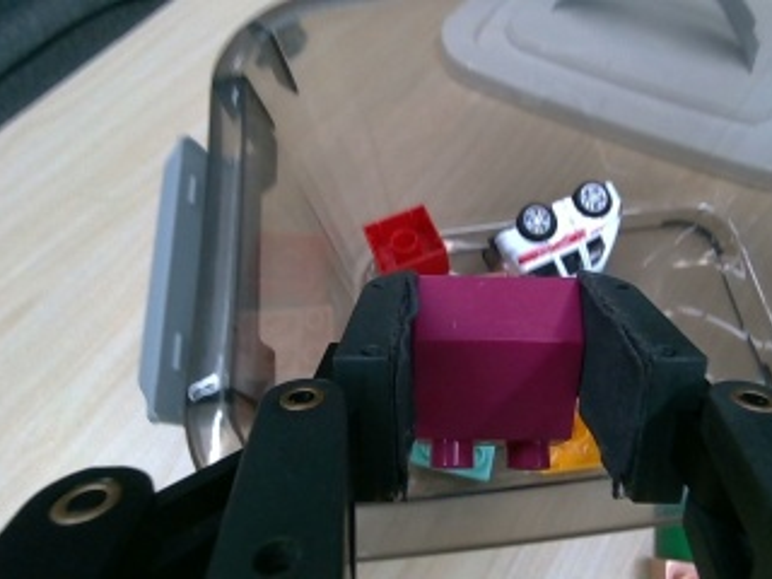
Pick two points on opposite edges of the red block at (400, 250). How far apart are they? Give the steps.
Real size ≈ 3.2 cm
Opposite edges: (375, 259), (439, 237)
Size in the image = √((439 − 375)² + (259 − 237)²) = 68 px
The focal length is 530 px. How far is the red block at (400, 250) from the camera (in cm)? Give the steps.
Depth = focal length × real size / size in the image = 530 × 3.2 / 68 = 24.9 cm
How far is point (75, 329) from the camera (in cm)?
26.0
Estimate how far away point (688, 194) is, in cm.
28.5
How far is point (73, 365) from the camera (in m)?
0.252
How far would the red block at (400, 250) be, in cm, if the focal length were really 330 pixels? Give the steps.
Depth = focal length × real size / size in the image = 330 × 3.2 / 68 = 15.5 cm
